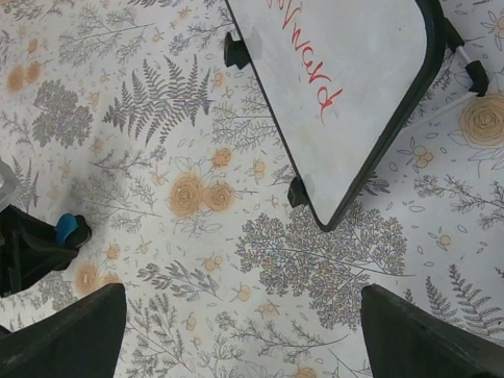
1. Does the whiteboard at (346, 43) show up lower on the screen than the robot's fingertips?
no
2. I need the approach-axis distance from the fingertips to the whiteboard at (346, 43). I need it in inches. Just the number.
5.5
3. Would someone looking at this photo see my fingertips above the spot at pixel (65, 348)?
yes
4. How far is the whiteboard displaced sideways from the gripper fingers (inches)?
right by 2.0
